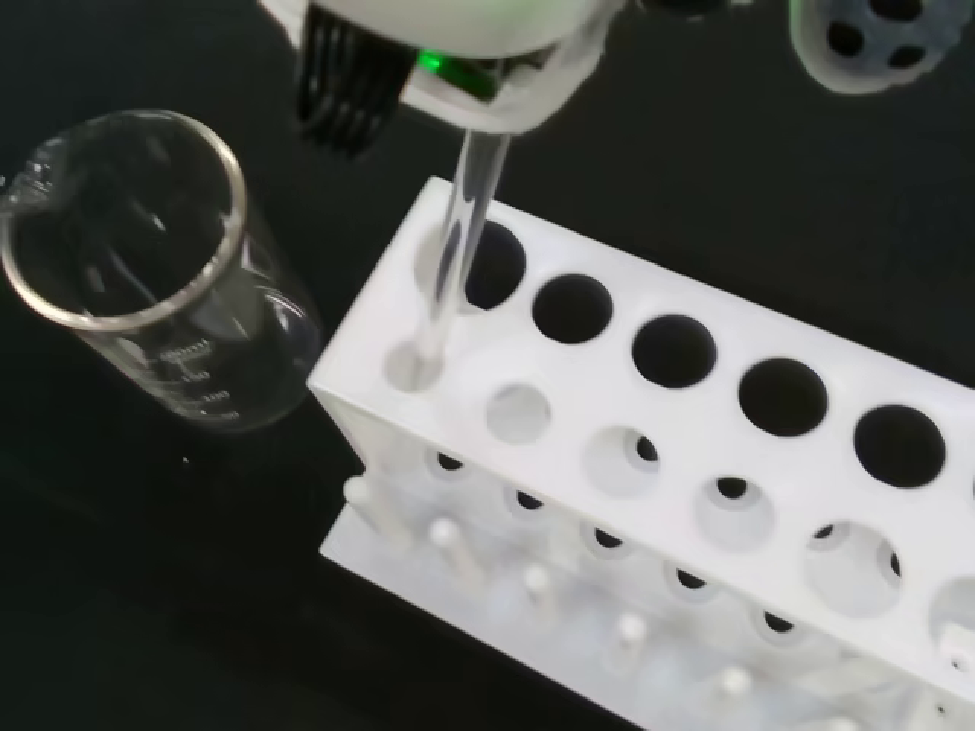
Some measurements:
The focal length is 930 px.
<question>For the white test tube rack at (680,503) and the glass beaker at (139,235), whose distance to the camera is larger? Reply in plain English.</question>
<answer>That would be the glass beaker.</answer>
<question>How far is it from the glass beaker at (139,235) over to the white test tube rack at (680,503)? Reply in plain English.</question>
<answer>They're about 19.2 centimeters apart.</answer>
